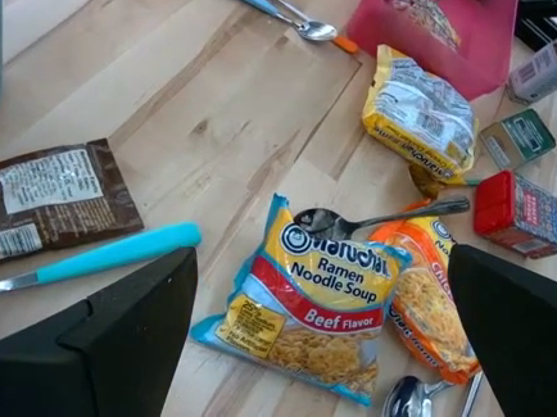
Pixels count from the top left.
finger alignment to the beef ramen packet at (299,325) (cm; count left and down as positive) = [0.2, 12.6]
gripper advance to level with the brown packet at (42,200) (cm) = 15.8
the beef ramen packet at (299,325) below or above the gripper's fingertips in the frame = below
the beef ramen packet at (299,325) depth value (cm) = 27.9
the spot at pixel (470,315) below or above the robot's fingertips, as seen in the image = below
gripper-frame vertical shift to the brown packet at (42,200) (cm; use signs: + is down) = 4.5
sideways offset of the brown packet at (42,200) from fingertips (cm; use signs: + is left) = 17.3
